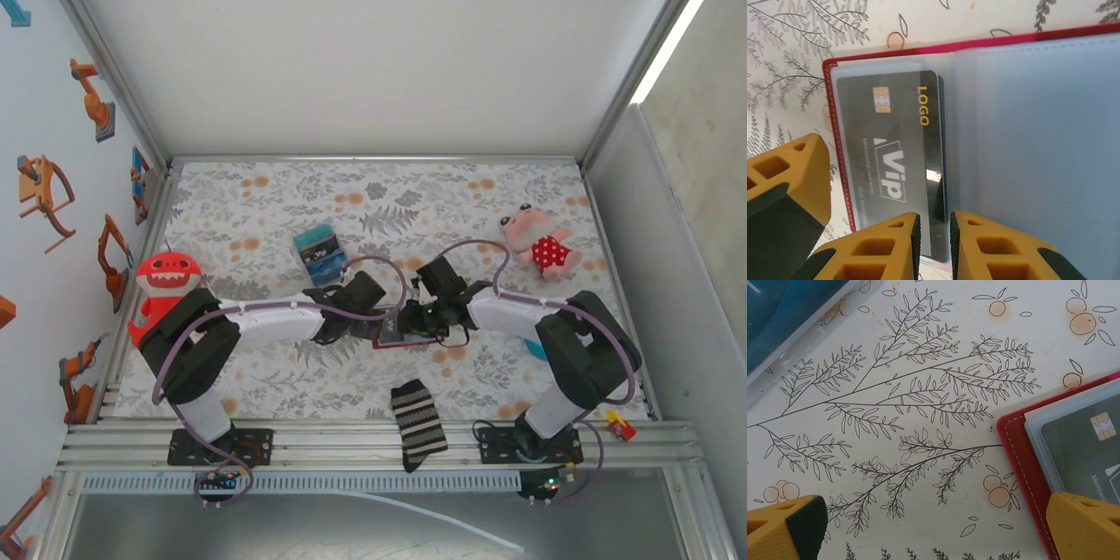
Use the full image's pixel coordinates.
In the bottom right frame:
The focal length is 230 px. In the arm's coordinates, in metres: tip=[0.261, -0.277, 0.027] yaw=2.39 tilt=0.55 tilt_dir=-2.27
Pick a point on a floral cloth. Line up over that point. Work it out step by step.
Floral cloth: pixel (922, 397)
Spot straight below the gripper: (937, 495)
Error right in the picture: about -0.008 m
Error up in the picture: about 0.049 m
Picture right, in the arm's axes = (cos(yaw), sin(yaw)) = (cos(2.39), sin(2.39)) = (-0.731, 0.683)
Picture up, in the arm's axes = (-sin(yaw), cos(yaw)) = (-0.683, -0.731)
Move = error right * picture right + error up * picture up = -0.008 * (-0.731, 0.683) + 0.049 * (-0.683, -0.731) = (-0.028, -0.041) m
New position = tip + move = (0.261, -0.277) + (-0.028, -0.041) = (0.233, -0.318) m
Distance to move = sqrt((-0.028)^2 + (-0.041)^2) = 0.050 m
Lined up to begin with (within 0.02 m)? 0.050 >= 0.02, so no
